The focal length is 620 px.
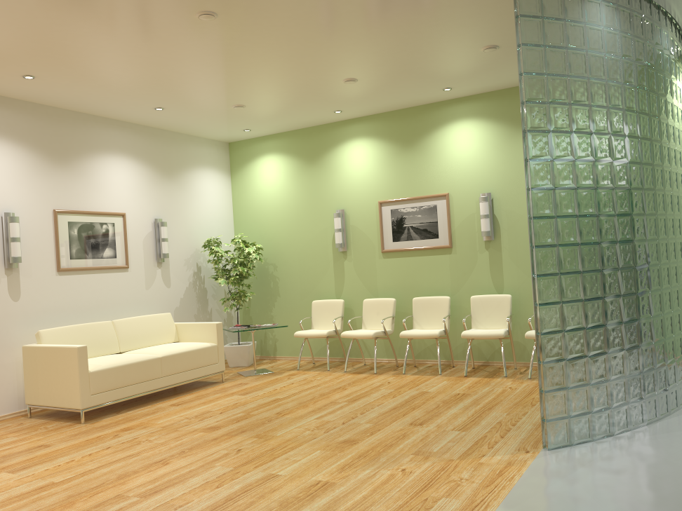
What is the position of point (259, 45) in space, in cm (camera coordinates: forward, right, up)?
(555, -73, 186)

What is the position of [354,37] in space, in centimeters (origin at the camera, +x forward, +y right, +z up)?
(549, 12, 192)

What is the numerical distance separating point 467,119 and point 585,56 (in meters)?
3.25

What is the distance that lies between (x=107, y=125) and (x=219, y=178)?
6.79 feet

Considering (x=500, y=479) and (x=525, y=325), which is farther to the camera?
(x=525, y=325)

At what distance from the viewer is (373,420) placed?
537 cm

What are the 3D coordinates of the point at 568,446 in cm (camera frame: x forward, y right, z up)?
(430, 158, -132)

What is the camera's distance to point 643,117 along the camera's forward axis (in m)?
4.89

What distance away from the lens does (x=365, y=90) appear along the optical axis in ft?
23.6

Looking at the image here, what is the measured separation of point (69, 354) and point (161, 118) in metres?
3.33

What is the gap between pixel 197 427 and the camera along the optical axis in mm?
5520

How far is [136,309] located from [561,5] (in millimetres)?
5950

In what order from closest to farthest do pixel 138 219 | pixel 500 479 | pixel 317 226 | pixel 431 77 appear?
1. pixel 500 479
2. pixel 431 77
3. pixel 138 219
4. pixel 317 226

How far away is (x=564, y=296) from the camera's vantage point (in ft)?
14.2

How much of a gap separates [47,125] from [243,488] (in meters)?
5.01

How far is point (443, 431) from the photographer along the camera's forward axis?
16.0ft

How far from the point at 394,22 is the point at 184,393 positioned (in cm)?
460

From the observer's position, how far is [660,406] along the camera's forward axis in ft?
15.9

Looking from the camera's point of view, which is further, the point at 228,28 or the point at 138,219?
the point at 138,219

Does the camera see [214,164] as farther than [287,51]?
Yes

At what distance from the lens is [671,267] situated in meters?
5.10

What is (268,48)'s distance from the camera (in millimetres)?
5614

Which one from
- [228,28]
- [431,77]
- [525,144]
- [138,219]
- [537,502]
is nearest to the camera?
[537,502]
